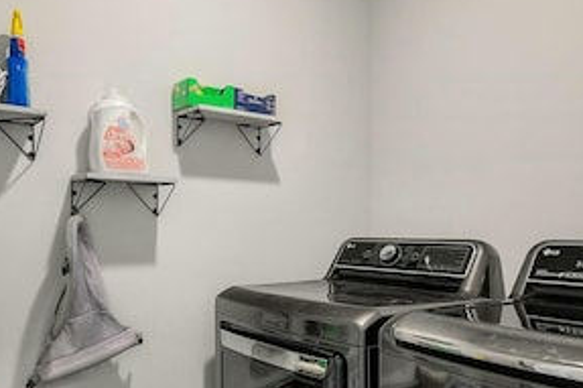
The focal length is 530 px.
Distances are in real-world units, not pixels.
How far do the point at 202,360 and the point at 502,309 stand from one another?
1.17 m

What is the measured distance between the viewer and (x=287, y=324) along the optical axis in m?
1.53

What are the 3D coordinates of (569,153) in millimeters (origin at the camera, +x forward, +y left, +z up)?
(1960, -965, 132)

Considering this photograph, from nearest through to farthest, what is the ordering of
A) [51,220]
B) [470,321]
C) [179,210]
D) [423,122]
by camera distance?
[470,321]
[51,220]
[179,210]
[423,122]

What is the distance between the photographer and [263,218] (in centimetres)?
228

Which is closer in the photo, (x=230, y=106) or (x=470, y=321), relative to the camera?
(x=470, y=321)

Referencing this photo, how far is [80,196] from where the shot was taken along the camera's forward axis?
5.84 ft

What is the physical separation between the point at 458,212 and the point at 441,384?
1.22 m

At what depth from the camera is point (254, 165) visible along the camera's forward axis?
2.27 meters

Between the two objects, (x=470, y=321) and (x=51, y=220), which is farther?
(x=51, y=220)

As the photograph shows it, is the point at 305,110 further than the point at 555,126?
Yes

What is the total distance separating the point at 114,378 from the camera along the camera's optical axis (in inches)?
70.9

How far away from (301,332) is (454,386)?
1.56ft

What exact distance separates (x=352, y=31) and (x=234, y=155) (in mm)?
942

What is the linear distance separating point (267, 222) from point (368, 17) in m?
1.20

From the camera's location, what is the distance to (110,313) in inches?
67.6

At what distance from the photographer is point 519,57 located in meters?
2.13

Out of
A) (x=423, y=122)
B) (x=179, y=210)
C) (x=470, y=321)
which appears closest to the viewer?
(x=470, y=321)

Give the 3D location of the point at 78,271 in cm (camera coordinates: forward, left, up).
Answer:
(166, 70, -26)

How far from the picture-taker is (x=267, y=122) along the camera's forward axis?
221 centimetres

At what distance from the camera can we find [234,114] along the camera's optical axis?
2052 millimetres

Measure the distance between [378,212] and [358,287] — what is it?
2.41 feet

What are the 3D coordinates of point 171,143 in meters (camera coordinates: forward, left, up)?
(2.02, 0.47, 0.19)
